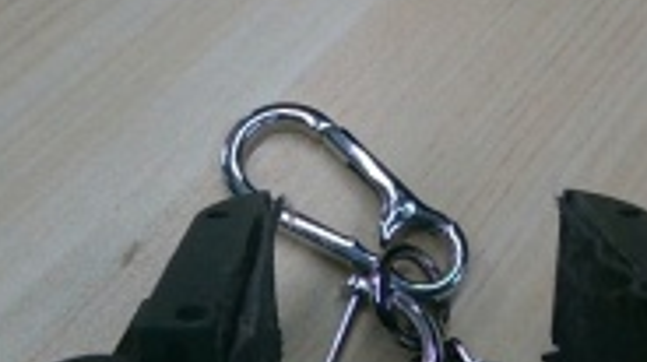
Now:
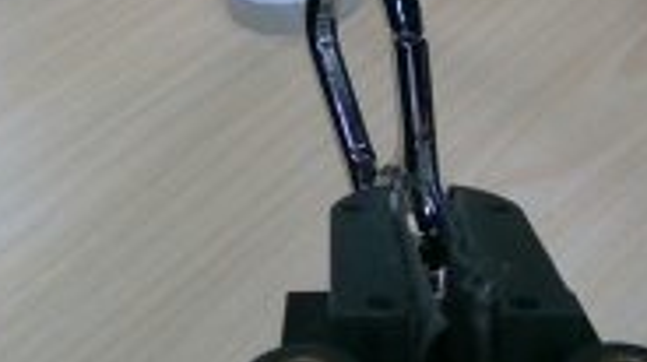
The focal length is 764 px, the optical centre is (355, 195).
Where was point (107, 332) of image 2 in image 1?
out of view
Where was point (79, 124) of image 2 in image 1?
out of view
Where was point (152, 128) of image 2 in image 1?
out of view
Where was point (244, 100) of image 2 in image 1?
out of view
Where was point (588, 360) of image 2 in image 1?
on the gripper
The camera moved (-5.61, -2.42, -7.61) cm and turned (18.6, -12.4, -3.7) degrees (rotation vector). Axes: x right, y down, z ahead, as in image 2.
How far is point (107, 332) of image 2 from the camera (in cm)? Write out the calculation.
In image 1: out of view, so can't triangulate
Depth by eye ≈ 22.8 cm
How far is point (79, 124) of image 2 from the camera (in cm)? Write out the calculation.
In image 1: out of view, so can't triangulate
Depth by eye ≈ 28.1 cm
